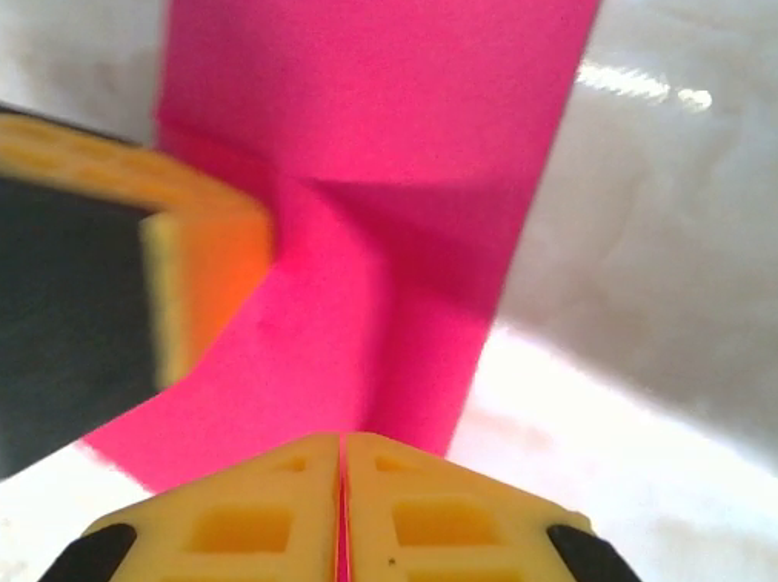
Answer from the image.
Camera-to-pink sheet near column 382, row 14 range in millimetres? No need to be exact. Return JSON.
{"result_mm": 111}
Looking at the image, how far left or right of the fingertips is the pink sheet in millimetres? No need to be exact. Return JSON. Positive means right.
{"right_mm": 7}
What vertical jog, in the tool frame, puts the fingertips in line with the pink sheet in millimetres? No need to be exact. Return JSON. Positive means down.
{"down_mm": -60}
